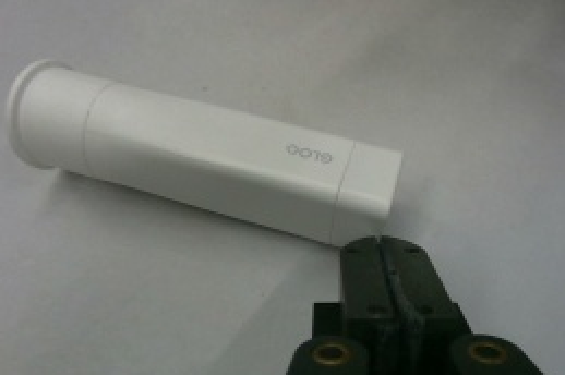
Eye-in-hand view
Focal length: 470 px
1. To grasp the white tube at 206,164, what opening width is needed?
0.024 m
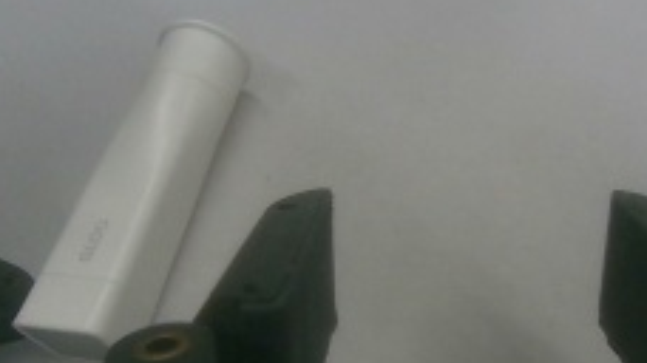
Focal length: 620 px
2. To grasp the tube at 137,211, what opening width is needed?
0.025 m
